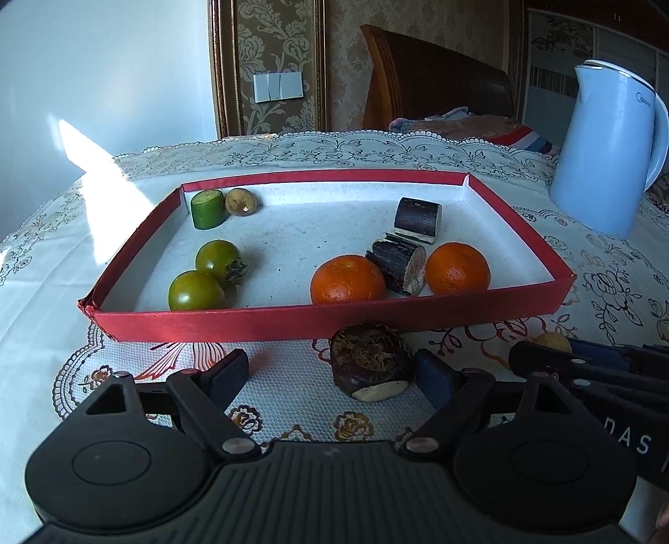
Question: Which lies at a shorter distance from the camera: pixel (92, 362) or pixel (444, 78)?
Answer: Pixel (92, 362)

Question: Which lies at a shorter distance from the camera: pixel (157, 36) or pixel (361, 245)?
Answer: Pixel (361, 245)

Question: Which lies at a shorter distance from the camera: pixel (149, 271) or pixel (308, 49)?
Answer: Pixel (149, 271)

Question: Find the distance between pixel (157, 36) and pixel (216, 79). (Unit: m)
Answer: 0.227 meters

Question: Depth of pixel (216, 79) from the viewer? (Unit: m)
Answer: 0.670 meters

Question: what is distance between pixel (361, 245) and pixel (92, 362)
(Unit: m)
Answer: 0.218 meters

